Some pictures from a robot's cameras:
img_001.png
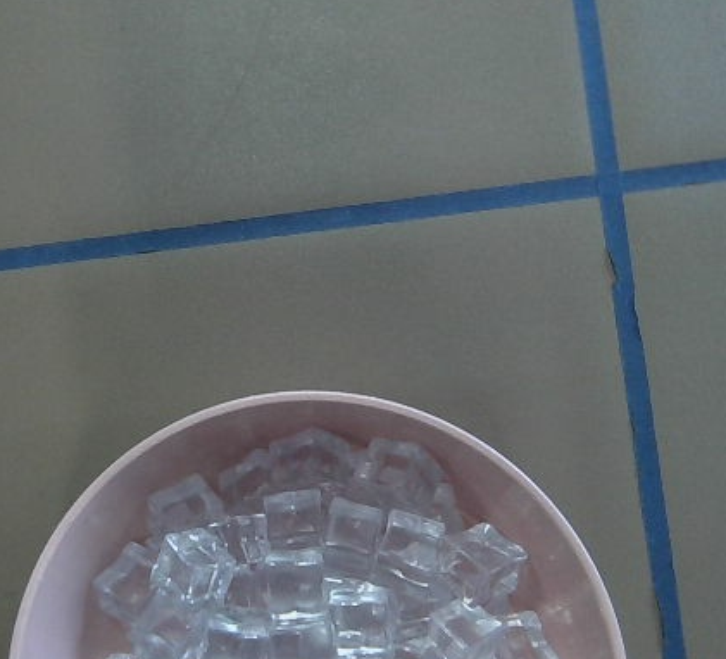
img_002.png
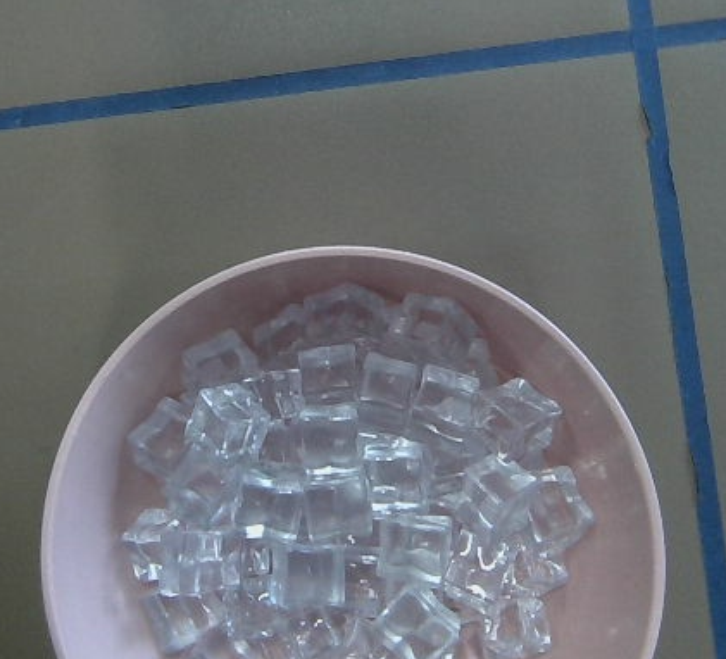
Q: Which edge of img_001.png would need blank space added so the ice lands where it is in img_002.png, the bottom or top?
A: bottom
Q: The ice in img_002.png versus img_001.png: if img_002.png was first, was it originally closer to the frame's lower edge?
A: no
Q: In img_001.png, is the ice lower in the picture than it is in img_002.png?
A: yes
